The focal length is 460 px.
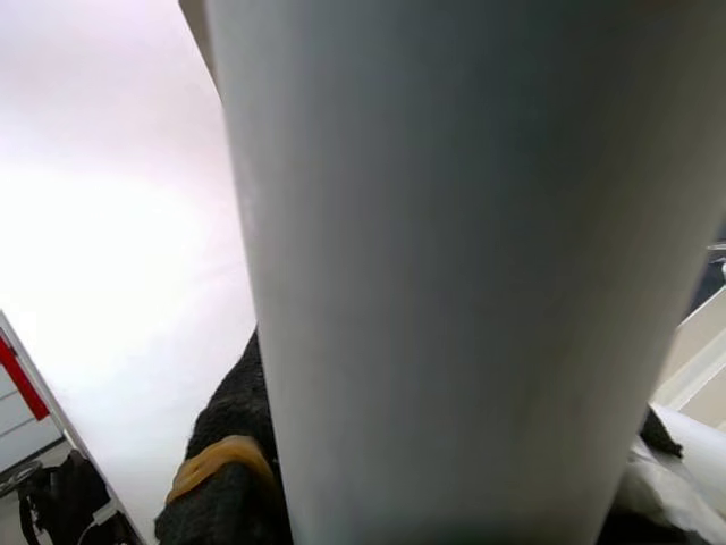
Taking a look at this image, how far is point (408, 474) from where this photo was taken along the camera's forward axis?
59 millimetres

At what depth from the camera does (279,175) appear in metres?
0.05

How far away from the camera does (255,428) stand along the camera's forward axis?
65 millimetres

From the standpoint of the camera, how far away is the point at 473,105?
40 millimetres

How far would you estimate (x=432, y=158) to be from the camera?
42 millimetres

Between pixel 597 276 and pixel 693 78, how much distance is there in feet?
0.06

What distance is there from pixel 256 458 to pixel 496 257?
43mm

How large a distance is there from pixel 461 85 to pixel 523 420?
1.50 inches

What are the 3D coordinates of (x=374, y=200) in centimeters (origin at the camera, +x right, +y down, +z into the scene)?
(0.1, -0.7, 4.5)

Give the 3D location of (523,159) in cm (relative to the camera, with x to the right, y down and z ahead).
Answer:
(1.4, -1.0, 4.1)

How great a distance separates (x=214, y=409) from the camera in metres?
0.07

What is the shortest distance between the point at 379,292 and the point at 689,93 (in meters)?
0.03

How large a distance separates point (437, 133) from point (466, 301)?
17 millimetres

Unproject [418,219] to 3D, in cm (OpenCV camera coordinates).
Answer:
(0.5, -0.5, 4.4)

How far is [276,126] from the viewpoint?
49 mm

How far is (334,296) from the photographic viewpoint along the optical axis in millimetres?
52

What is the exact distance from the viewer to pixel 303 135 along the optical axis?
0.153 feet
